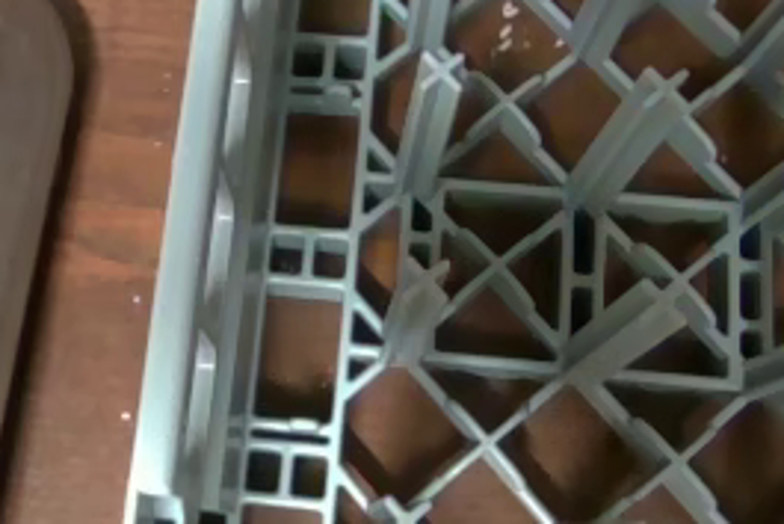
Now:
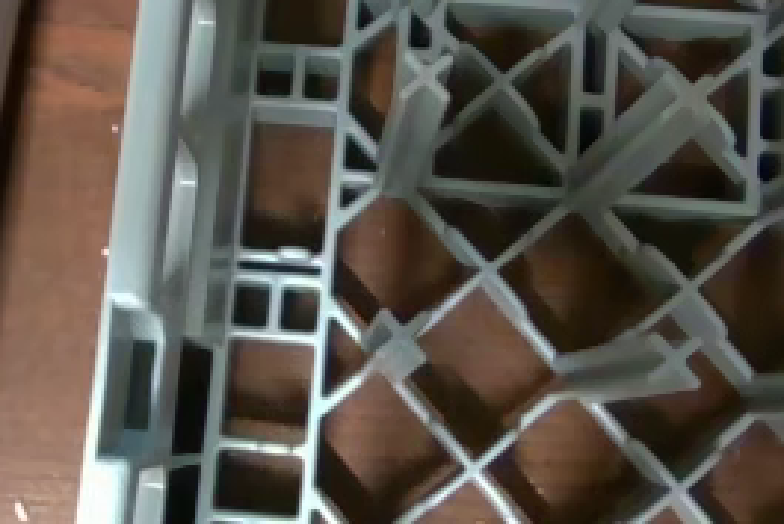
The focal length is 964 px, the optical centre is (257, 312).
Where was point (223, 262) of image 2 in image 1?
[237, 430]
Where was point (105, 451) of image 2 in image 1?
out of view
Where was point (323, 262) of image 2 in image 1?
[332, 432]
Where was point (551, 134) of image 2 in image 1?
[545, 312]
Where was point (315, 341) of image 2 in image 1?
[323, 508]
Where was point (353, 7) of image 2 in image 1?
[359, 192]
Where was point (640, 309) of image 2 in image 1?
[634, 478]
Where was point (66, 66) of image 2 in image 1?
[91, 240]
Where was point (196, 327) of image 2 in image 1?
[212, 499]
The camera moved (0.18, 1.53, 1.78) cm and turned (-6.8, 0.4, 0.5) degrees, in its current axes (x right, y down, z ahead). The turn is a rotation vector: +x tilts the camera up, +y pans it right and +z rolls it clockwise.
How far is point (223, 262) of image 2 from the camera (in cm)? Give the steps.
In image 1: (237, 430)
Lens distortion: small
Without the rotation = (237, 430) rotated by (6.8, -0.4, -0.5) degrees = (231, 315)
Parallax in y = 315 - 262 = 53 px
Pixels from centre = 315 - 312 = 3 px
Depth = (focal length × move down - pixels from centre × move ahead) / parallax = (964 × 1.53 - 3 × 1.78) / 53 = (1474.92 - 5.34) / 53 = 1469.58 / 53 = 27.7 cm
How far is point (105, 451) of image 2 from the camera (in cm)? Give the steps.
In image 1: out of view, so can't triangulate
Estimated depth ≈ 18.5 cm
